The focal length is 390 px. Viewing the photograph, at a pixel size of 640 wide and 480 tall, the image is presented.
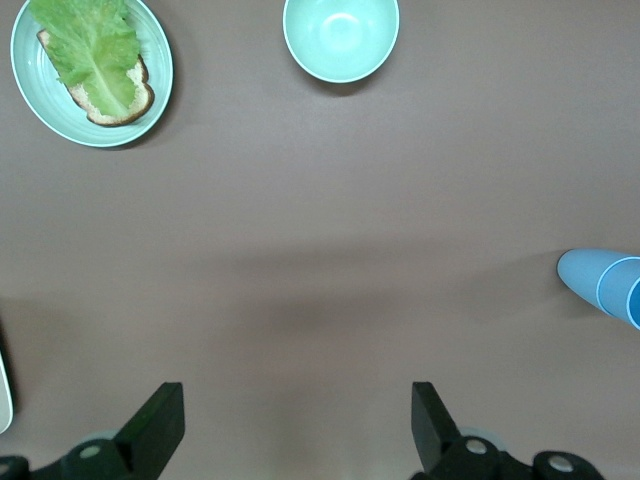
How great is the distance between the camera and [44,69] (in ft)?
1.649

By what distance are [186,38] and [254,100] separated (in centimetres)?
11.5

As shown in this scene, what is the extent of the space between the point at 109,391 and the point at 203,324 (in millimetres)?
191

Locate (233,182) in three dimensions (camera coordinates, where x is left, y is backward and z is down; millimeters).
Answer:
(124, -535, -85)

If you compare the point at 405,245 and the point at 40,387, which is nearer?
the point at 405,245

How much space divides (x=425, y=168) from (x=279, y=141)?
0.665 ft

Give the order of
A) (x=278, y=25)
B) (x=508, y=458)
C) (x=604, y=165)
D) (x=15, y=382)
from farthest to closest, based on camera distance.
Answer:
(x=15, y=382) > (x=604, y=165) > (x=278, y=25) > (x=508, y=458)

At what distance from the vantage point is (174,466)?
2.060 ft

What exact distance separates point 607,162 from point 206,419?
0.701 metres

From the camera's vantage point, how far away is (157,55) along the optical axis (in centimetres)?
49.5

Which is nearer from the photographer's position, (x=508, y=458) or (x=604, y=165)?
(x=508, y=458)

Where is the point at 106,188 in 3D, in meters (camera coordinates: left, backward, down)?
(0.302, -0.536, -0.078)

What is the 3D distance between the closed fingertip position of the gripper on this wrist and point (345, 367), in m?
0.448

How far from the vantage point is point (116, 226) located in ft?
1.796

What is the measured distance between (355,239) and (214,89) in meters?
0.277

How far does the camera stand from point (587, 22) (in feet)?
1.619

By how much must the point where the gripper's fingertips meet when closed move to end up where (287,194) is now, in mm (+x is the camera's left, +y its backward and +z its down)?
(39, -374, -131)

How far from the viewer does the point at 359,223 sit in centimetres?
54.7

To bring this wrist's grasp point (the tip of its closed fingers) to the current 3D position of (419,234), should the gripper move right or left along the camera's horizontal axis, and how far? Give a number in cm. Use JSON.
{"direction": "right", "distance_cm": 14.7}

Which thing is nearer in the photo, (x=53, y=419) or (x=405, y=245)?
(x=405, y=245)

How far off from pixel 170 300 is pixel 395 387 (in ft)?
1.200

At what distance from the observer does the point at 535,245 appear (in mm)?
553

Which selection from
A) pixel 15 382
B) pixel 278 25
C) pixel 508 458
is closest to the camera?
pixel 508 458

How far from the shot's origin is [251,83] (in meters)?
0.509

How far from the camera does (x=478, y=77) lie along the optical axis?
0.507 m

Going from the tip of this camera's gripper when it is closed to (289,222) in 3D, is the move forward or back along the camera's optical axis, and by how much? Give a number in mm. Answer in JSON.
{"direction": "forward", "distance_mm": 382}

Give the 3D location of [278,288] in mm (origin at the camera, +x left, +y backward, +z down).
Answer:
(65, -566, 64)
